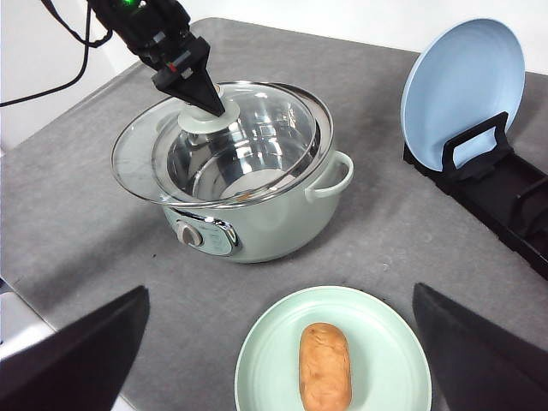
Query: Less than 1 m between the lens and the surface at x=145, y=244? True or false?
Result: True.
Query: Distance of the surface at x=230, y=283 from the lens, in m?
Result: 0.516 m.
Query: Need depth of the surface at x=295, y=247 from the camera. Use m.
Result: I'd say 0.497 m.
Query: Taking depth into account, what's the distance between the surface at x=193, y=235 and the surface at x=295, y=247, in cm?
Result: About 13.0 cm, straight-line.
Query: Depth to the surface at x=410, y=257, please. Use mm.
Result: It's roughly 498 mm from the lens.
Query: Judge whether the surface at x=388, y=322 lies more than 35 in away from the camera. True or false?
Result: False.
